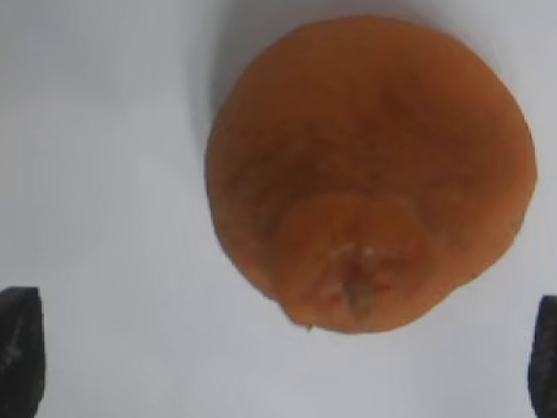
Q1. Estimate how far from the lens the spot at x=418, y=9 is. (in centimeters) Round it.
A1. 19 centimeters.

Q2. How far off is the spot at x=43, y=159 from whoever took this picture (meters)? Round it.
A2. 0.22 meters.

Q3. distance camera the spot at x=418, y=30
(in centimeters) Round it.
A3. 18 centimeters.

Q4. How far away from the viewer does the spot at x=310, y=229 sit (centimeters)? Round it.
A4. 15 centimeters.

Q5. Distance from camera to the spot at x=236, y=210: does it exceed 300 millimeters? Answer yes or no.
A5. No.

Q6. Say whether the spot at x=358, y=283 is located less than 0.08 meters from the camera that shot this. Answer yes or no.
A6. No.

